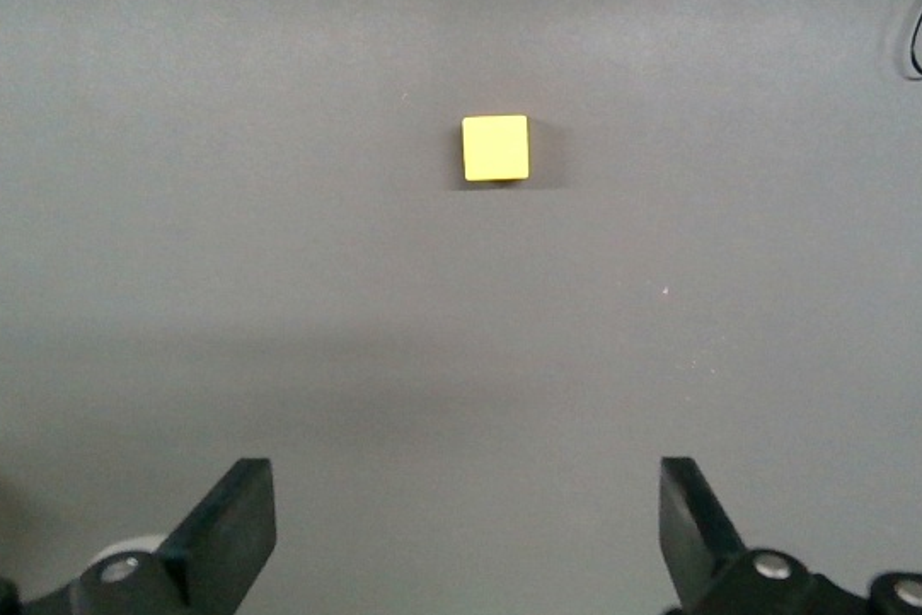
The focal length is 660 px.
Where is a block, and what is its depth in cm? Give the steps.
Position in the image: (495, 138)
Edge pixels: (494, 117), (497, 180)
Apparent size = √((497 - 494)² + (180 - 117)²) = 63 px
Real size ≈ 4.9 cm
Depth = focal length × real size / apparent size = 660 × 4.9 / 63 = 51.3 cm
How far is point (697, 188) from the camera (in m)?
0.568
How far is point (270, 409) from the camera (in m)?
0.622
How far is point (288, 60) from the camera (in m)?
0.567
